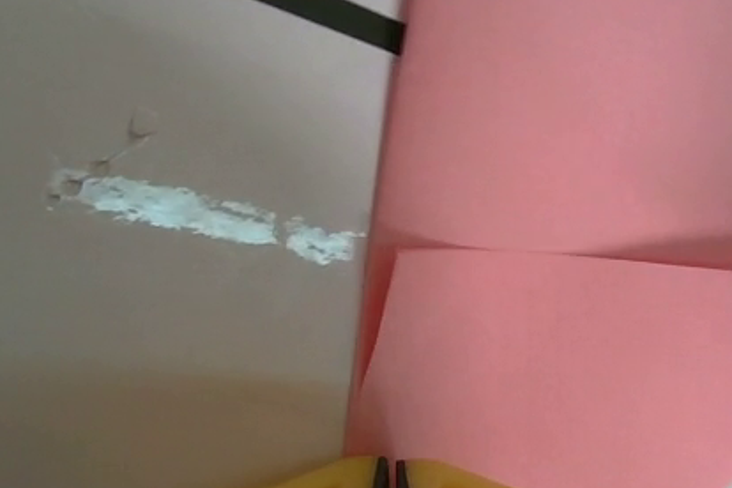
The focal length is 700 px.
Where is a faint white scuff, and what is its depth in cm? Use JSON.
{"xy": [131, 200], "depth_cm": 7.1}
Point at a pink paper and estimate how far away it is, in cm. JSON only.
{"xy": [616, 389], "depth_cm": 11.2}
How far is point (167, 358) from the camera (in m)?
0.076
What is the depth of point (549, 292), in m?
0.103
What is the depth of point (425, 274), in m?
0.092
